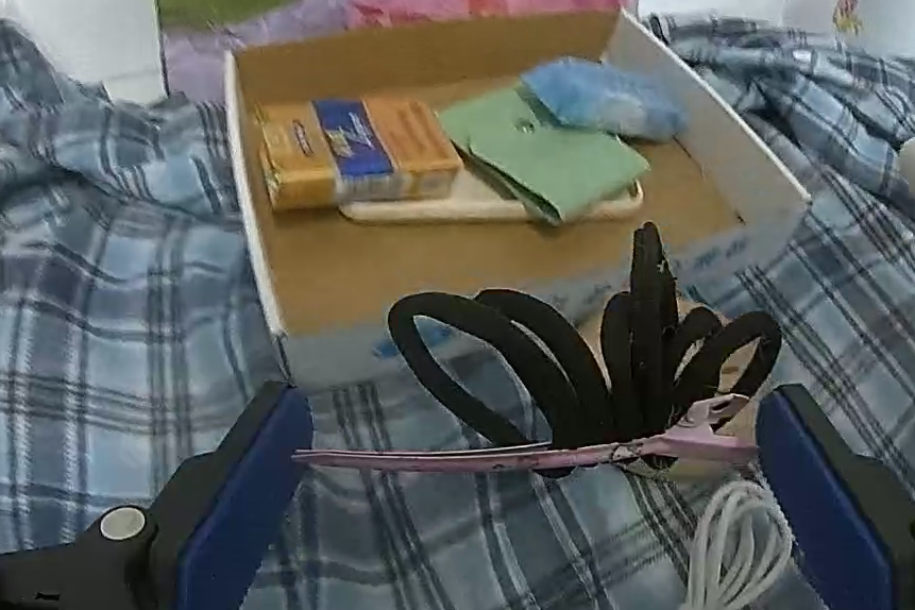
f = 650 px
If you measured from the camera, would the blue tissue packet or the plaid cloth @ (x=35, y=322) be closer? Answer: plaid cloth
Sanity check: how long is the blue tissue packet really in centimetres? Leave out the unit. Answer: 9.0
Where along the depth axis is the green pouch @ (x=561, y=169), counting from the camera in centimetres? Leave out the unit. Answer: 30.3
